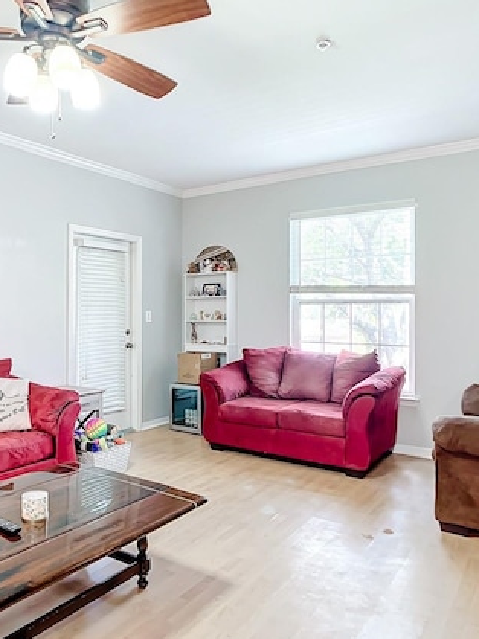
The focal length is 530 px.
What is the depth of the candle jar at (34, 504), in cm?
211.1
